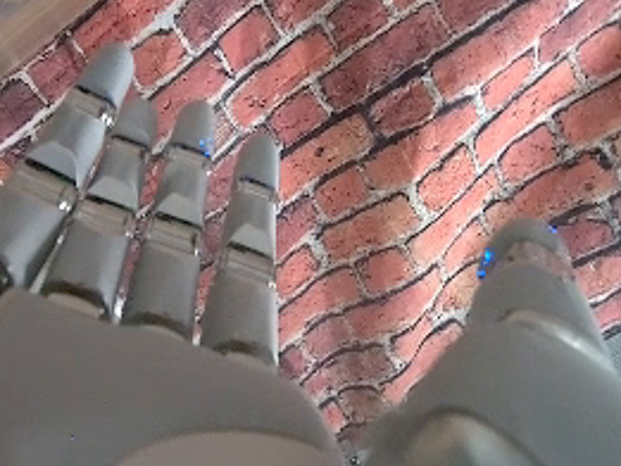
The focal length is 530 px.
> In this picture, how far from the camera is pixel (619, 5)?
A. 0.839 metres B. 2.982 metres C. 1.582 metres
A
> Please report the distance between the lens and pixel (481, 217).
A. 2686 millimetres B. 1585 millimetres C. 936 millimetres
C
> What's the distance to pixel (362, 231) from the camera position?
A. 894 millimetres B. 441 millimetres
A
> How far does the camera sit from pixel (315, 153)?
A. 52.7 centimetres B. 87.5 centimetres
B
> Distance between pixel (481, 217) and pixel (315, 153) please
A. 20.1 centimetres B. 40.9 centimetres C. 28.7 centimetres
C
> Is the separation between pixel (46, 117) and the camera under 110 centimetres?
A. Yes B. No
A
